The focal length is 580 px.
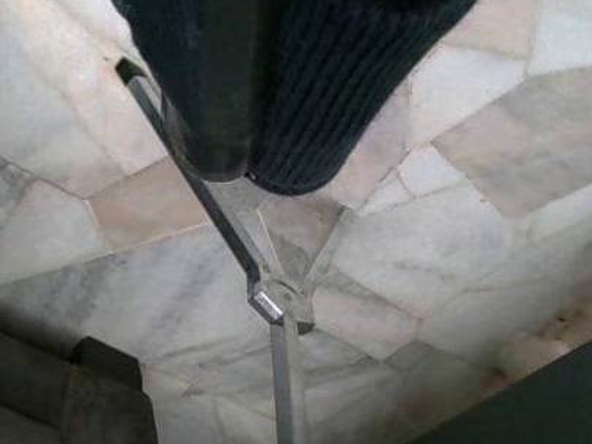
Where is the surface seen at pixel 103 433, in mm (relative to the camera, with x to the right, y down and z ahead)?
(-304, 333, 899)

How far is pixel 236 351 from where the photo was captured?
112.4 centimetres

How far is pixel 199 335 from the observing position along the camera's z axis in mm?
1080

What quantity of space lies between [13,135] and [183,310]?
42.4 centimetres

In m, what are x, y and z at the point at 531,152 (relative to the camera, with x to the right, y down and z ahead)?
(0.360, -0.107, 0.928)

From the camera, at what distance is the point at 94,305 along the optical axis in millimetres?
989

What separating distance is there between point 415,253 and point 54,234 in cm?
60.0

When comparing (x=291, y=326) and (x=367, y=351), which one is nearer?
(x=291, y=326)

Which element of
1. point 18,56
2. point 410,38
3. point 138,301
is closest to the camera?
point 410,38

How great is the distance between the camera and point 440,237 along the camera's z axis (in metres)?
1.013

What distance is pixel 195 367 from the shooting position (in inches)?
44.81

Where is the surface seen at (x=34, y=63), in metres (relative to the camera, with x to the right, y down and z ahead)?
(-0.331, -0.201, 0.708)

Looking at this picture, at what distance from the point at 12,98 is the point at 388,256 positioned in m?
0.641

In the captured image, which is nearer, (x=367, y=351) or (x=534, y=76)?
(x=534, y=76)

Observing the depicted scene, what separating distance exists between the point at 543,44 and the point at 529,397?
1.671 ft

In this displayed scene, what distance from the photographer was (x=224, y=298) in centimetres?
102.7

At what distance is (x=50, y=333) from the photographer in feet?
3.326

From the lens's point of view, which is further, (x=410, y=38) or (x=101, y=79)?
(x=101, y=79)

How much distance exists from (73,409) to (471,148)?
73.2 centimetres

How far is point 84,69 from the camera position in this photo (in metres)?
0.724

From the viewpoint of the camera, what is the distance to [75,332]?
1.021 meters

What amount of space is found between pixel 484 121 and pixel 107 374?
0.743 metres

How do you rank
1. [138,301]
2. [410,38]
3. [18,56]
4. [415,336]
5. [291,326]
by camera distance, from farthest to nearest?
1. [415,336]
2. [138,301]
3. [18,56]
4. [291,326]
5. [410,38]
